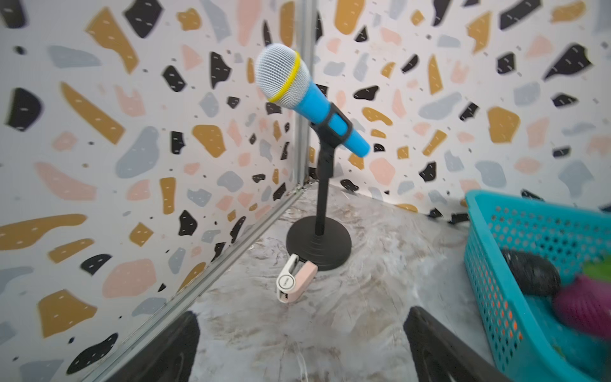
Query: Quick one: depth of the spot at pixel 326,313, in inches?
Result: In camera coordinates, the spot at pixel 326,313 has a depth of 11.2 in.
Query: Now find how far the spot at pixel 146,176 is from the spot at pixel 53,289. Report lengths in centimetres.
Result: The actual distance between the spot at pixel 53,289 and the spot at pixel 146,176 is close to 13.6 cm.
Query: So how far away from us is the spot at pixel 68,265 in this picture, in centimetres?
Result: The spot at pixel 68,265 is at a depth of 22.1 cm.
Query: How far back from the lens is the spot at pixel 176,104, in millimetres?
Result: Along the camera's viewing axis, the spot at pixel 176,104 is 268 mm out.
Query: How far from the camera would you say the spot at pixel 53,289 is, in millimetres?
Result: Measured from the camera, the spot at pixel 53,289 is 216 mm away.
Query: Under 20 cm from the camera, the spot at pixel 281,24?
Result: no
